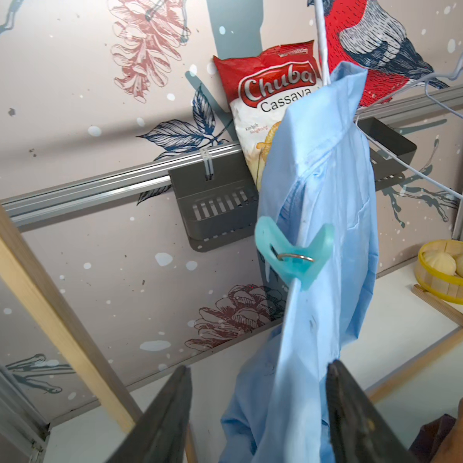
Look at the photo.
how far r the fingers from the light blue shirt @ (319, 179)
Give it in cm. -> 10.0 centimeters
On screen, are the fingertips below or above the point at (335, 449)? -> above
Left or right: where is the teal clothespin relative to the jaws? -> right
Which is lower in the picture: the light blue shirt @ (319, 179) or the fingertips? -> the fingertips
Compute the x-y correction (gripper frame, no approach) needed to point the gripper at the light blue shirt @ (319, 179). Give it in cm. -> right by 3.7 centimeters and up by 4.3 centimeters
